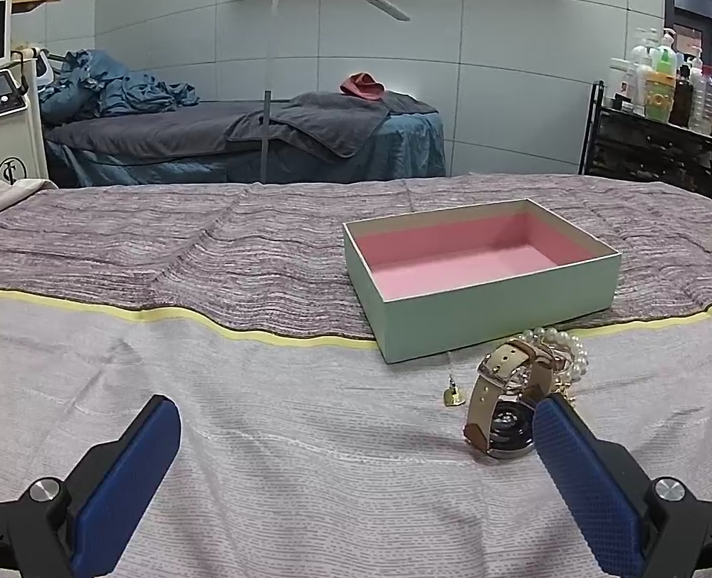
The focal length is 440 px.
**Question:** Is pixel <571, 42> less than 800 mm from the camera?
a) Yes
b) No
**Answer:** b

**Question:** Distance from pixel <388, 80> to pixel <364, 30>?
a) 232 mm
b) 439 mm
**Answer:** a

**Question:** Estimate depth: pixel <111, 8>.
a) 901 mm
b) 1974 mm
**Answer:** b

